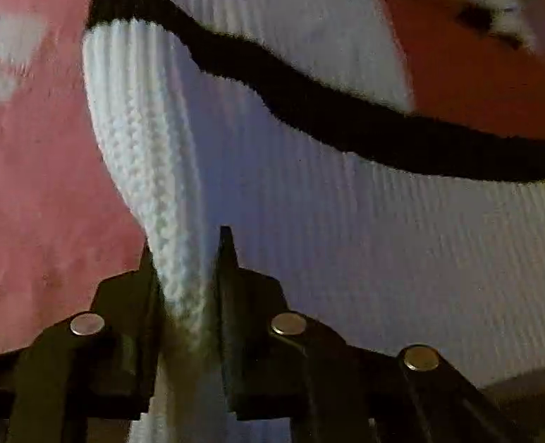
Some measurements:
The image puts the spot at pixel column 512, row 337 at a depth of 22.0 cm.
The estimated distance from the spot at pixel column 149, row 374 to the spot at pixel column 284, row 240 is 12.3 cm.
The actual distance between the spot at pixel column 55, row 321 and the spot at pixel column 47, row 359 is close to 8.6 cm.
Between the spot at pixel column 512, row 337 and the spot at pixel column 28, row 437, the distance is 24.5 cm.
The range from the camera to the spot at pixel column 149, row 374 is 7.5 cm.
